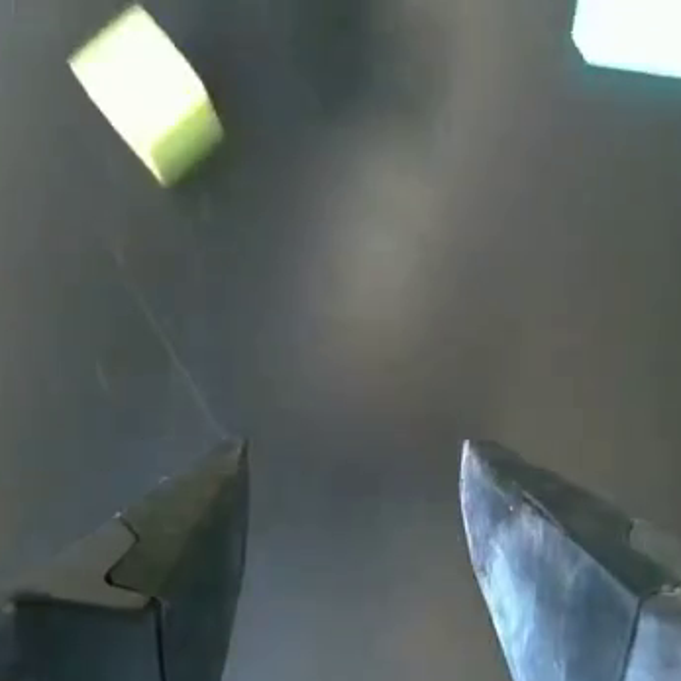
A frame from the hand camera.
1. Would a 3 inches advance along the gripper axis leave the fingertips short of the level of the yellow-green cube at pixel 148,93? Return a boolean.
true
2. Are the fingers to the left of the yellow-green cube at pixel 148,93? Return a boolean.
false
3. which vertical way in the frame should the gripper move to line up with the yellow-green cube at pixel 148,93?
up
